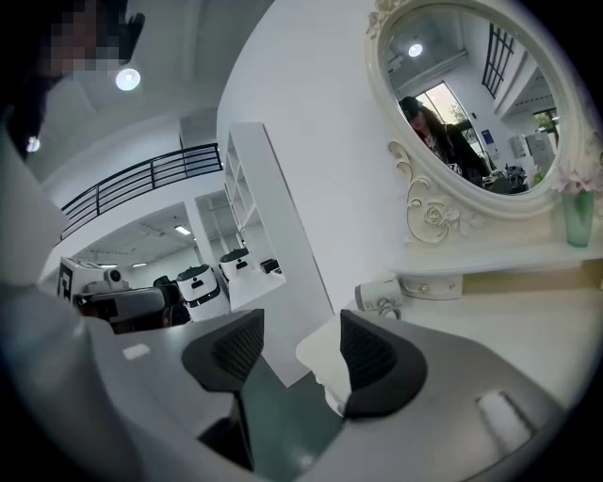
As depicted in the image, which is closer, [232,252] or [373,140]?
[373,140]

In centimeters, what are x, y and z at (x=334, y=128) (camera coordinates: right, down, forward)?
(13.0, -42.7, 45.5)

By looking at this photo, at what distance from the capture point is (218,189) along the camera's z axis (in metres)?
2.599

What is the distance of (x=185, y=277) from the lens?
155.5 cm

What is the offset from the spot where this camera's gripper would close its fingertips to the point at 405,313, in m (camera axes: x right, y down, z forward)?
(0.250, 0.122, 0.156)

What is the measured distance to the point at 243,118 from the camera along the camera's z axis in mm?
1099

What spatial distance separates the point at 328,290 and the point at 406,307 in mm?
691

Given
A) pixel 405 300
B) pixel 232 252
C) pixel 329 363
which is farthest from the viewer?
pixel 232 252

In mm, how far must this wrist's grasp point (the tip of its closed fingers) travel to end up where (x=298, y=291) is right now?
827

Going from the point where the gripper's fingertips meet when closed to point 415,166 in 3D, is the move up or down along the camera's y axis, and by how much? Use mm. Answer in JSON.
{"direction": "up", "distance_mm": 235}

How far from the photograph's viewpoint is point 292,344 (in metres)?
0.829

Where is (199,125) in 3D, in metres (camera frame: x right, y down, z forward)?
(-2.788, -3.108, 2.724)

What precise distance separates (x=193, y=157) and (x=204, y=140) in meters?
0.811

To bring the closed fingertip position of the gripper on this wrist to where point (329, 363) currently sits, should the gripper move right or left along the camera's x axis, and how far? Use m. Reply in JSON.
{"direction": "right", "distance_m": 0.063}

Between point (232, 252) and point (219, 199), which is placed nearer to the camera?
point (232, 252)

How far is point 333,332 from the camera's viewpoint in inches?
12.13

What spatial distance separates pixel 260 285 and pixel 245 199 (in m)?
0.663

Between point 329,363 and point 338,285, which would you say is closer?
point 329,363

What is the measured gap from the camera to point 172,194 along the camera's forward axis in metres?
2.155

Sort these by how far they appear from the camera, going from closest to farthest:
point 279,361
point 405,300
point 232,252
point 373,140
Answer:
1. point 405,300
2. point 373,140
3. point 279,361
4. point 232,252

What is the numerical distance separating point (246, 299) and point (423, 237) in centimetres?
87.6

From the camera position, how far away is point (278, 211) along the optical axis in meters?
0.866

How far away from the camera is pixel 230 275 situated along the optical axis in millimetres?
1848

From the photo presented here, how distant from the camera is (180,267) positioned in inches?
165.12

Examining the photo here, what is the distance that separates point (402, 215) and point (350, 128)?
34.5 centimetres

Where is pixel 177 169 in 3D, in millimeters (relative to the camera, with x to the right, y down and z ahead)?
(-2692, -1509, 2304)

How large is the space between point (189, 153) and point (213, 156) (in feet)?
1.893
